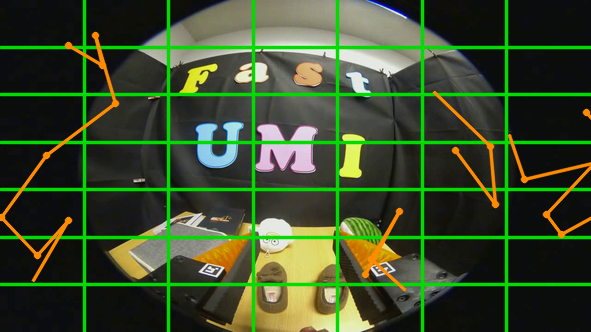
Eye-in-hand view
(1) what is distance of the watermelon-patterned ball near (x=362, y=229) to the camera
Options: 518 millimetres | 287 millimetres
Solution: 518 millimetres
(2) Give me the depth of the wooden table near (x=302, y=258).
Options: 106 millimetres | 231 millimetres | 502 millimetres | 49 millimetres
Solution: 502 millimetres
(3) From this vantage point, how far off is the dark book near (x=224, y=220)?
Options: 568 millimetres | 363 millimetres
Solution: 568 millimetres
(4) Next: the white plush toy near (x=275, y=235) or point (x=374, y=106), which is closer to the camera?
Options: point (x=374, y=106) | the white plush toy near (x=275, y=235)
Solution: the white plush toy near (x=275, y=235)
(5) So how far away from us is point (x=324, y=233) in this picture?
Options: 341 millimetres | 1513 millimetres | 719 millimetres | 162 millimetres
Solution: 719 millimetres
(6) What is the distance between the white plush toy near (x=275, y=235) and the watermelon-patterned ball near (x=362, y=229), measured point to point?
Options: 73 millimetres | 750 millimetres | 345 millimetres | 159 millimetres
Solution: 345 millimetres
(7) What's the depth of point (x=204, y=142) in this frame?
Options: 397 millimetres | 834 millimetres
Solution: 834 millimetres
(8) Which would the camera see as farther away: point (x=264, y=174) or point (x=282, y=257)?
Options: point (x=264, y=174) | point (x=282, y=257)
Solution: point (x=264, y=174)
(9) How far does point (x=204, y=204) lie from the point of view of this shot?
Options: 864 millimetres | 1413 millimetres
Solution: 864 millimetres
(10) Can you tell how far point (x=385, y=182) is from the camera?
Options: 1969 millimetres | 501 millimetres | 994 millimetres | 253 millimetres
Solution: 994 millimetres
